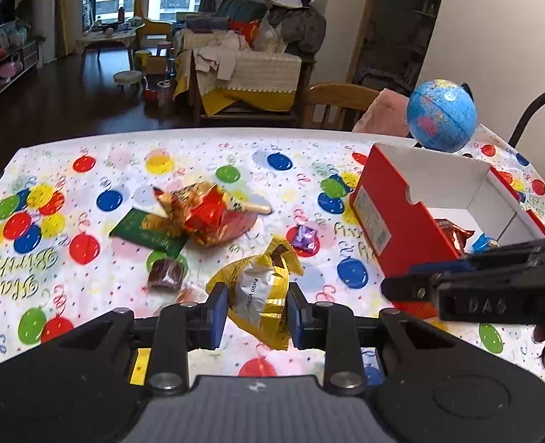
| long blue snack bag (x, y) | Not in the image |
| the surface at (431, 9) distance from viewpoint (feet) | 7.2 |
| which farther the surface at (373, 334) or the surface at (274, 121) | surface at (274, 121) |
